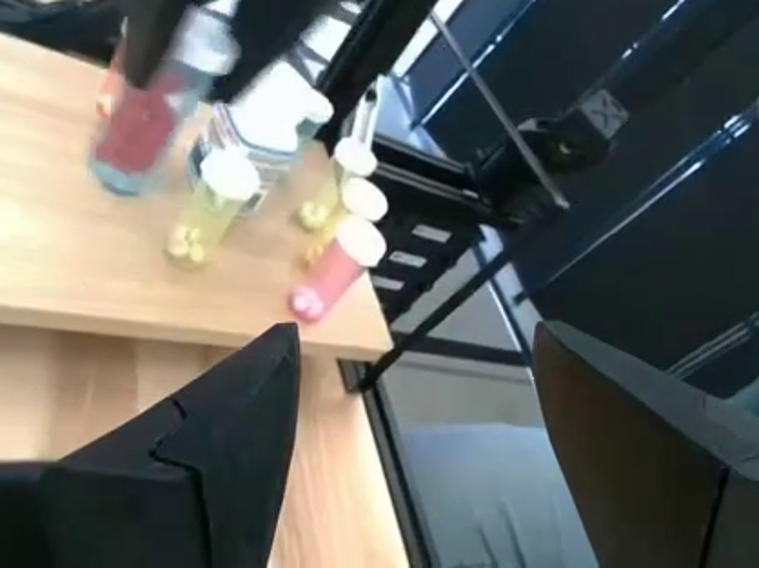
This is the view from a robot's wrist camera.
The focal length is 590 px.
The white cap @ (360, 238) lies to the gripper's left.
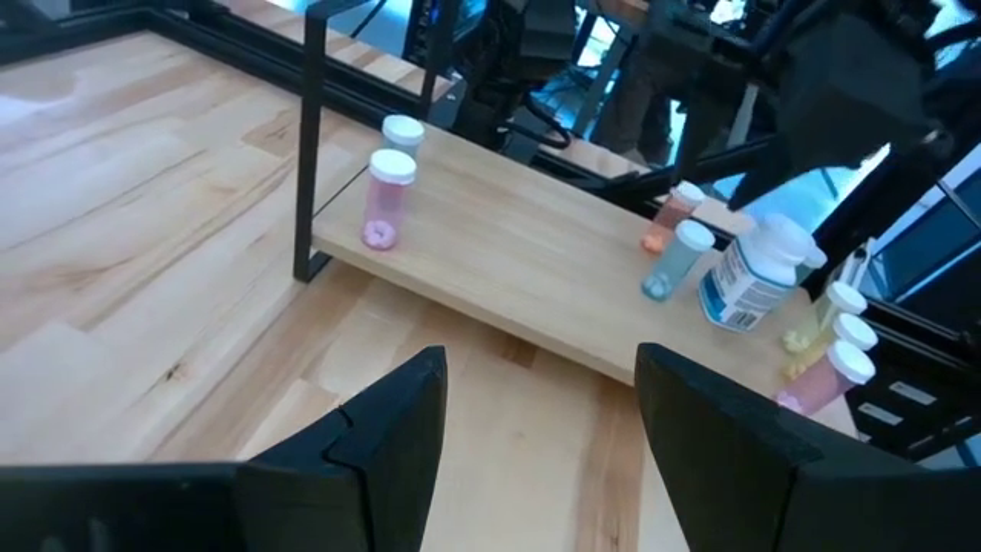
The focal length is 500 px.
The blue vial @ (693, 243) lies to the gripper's right.
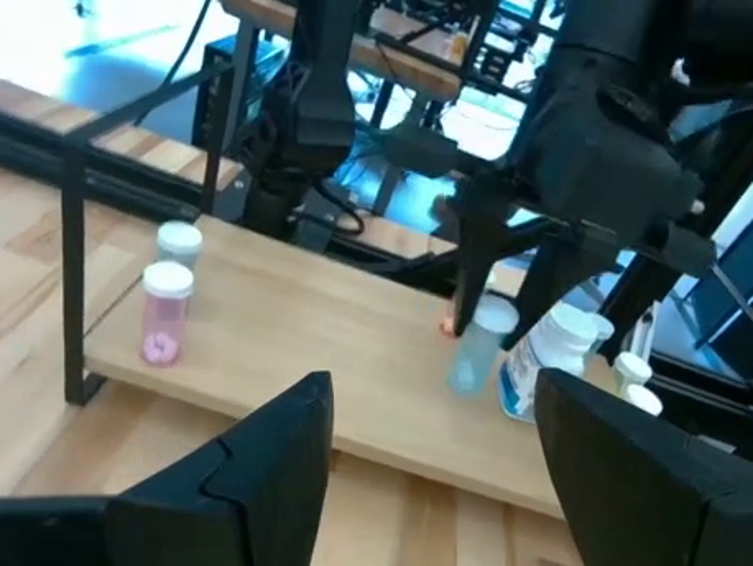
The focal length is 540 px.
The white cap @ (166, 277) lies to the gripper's left.
